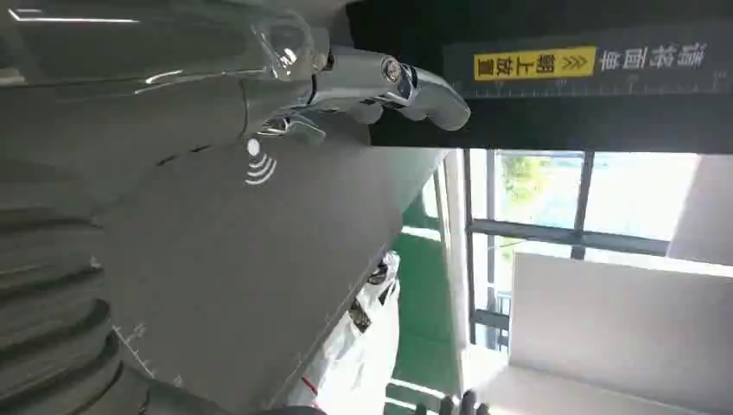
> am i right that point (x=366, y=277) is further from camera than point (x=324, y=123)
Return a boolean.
True
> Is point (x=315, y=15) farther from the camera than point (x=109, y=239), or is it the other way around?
Point (x=315, y=15).
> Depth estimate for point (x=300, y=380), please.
348 millimetres.
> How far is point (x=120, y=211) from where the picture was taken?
188 millimetres.
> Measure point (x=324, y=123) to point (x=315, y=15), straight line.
92 millimetres.
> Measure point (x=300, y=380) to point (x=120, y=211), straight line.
235 millimetres.
